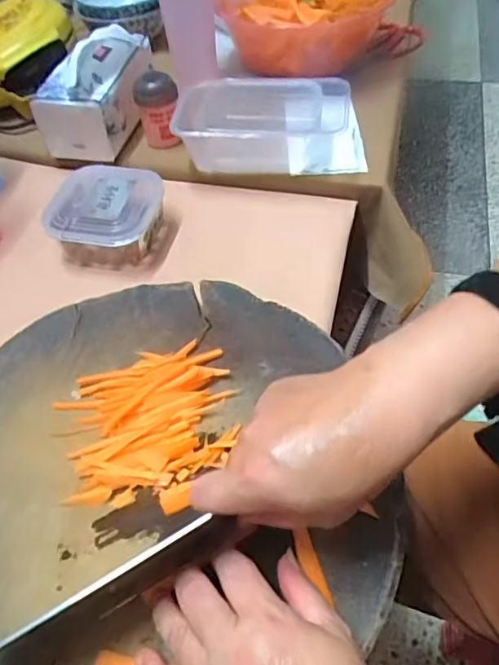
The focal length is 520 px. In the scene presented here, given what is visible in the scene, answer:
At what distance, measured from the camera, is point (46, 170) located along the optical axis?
67.5cm

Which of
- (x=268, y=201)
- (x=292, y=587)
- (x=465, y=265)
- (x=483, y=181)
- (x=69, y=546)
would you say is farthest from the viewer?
(x=483, y=181)

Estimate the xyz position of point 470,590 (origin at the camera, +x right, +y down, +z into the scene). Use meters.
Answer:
(0.178, 0.209, 0.424)

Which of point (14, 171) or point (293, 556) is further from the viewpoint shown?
point (14, 171)

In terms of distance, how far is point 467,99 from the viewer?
2.16 m

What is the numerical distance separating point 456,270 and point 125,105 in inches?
46.01

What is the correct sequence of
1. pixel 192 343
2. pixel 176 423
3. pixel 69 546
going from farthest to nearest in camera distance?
1. pixel 192 343
2. pixel 176 423
3. pixel 69 546

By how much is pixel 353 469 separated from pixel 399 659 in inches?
33.86

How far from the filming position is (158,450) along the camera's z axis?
384 millimetres

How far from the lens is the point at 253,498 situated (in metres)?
0.27

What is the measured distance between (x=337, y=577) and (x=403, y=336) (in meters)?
0.17

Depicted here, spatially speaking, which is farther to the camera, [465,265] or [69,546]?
[465,265]

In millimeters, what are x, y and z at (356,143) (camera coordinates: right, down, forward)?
(129, -227, 630)

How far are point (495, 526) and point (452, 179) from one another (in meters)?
1.64

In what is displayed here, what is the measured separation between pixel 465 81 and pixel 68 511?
2486 millimetres

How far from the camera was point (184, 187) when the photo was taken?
64.3cm

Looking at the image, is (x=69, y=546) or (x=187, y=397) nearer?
(x=69, y=546)

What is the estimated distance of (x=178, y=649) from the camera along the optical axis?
0.921ft

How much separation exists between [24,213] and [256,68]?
1.250ft

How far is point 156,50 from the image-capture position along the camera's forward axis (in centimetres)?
80.6

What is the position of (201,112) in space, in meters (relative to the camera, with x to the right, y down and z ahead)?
(-0.060, -0.278, 0.665)

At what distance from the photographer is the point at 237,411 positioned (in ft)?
1.34

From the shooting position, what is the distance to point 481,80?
2240 millimetres
